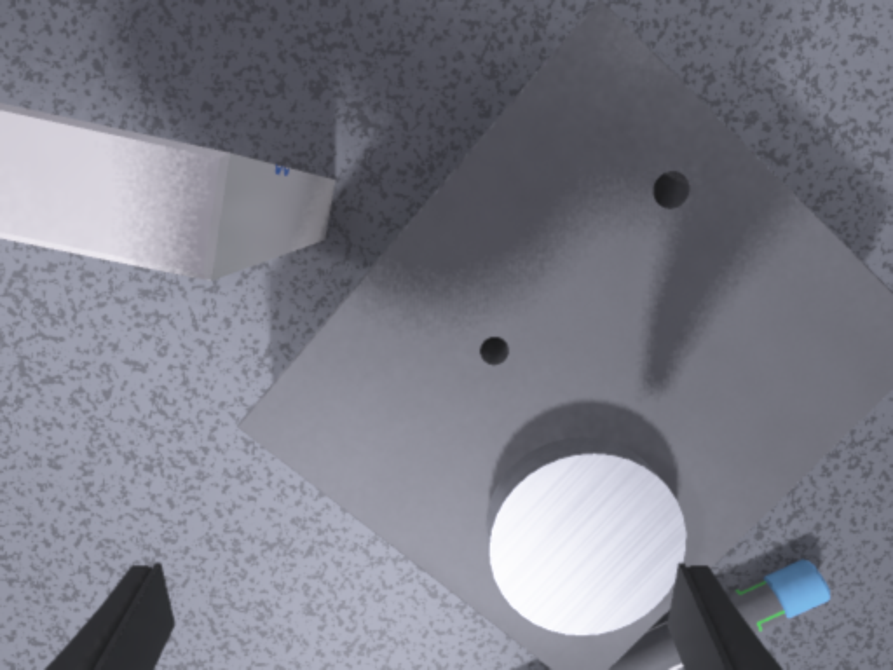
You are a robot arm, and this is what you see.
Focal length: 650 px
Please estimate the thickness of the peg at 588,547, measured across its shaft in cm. About 4.1 cm.
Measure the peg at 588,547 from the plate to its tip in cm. About 1.0 cm.
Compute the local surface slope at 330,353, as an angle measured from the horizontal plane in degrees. About 0 degrees.
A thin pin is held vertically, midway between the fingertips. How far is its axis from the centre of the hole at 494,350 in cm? About 3.7 cm.
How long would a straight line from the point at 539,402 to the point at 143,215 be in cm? About 9.0 cm.
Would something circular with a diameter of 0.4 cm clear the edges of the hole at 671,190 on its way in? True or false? True.
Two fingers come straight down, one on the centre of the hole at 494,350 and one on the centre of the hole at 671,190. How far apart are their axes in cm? About 4.8 cm.
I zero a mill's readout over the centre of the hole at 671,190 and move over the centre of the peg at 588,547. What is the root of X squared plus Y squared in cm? About 7.5 cm.
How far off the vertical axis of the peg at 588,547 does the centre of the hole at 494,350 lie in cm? About 4.4 cm.
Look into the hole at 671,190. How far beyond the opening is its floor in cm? About 1.4 cm.
